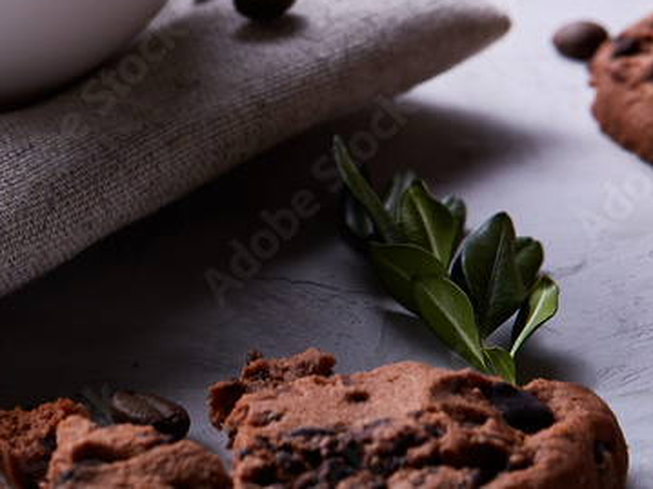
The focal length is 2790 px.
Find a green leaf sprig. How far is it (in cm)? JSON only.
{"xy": [450, 266], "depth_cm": 36.3}
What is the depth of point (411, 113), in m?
0.409
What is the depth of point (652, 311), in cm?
36.4
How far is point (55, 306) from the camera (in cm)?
36.2
